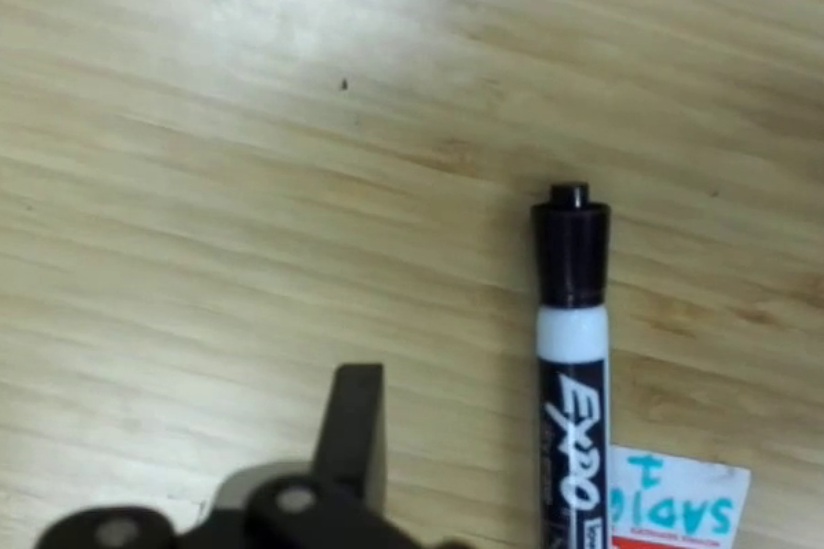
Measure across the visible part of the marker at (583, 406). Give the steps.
Actual size ≈ 1.6 cm
Opposite edges: (539, 407), (608, 406)
Size in pixels = sqrt((608 - 539)^2 + (407 - 406)^2) = 69 px
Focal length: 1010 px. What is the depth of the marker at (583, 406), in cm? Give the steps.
Depth = focal length * actual size / size in pixels = 1010 * 1.6 / 69 = 23.4 cm
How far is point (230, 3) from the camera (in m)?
0.231
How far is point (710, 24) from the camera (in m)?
0.240
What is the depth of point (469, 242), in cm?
24.7
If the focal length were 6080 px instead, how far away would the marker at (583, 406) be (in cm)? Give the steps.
Depth = focal length * actual size / size in pixels = 6080 * 1.6 / 69 = 141.0 cm
